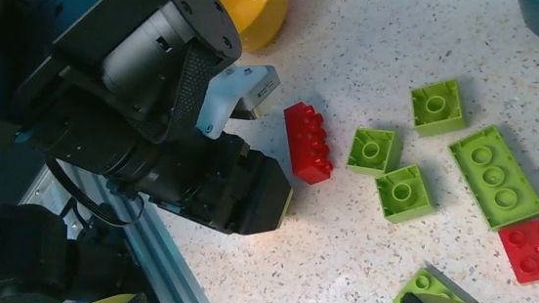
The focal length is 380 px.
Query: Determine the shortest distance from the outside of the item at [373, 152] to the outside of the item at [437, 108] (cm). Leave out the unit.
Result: 1.3
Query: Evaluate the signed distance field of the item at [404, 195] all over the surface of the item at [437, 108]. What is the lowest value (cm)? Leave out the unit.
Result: 2.3
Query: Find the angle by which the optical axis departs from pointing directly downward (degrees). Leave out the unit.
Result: 41
